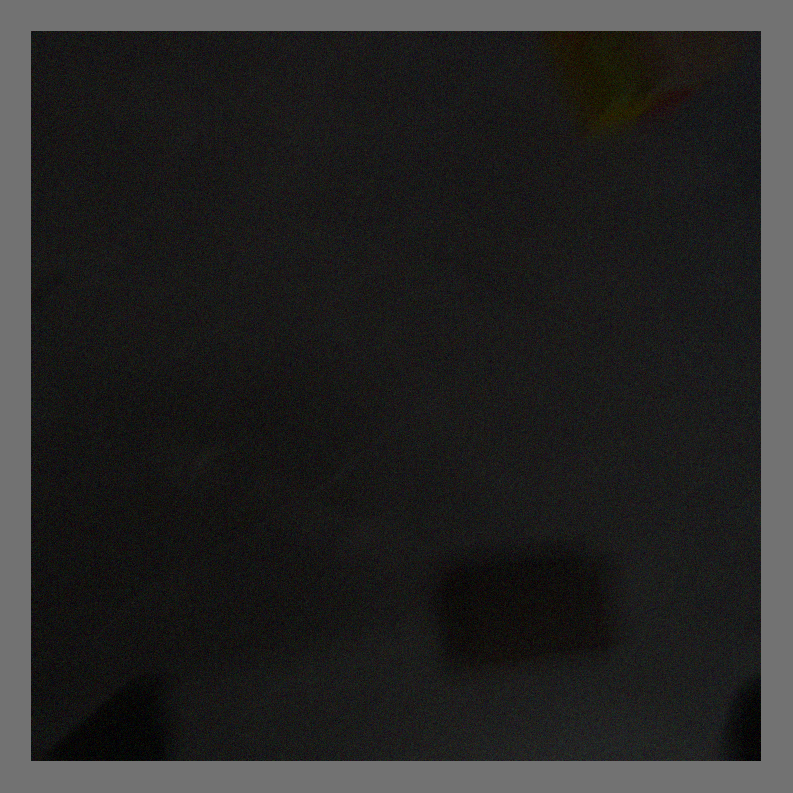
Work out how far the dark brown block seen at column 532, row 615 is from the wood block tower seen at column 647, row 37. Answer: 9.1 inches.
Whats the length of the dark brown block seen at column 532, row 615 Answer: 2.4 inches.
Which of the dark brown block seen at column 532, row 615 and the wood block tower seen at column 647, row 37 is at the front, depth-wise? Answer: The dark brown block.
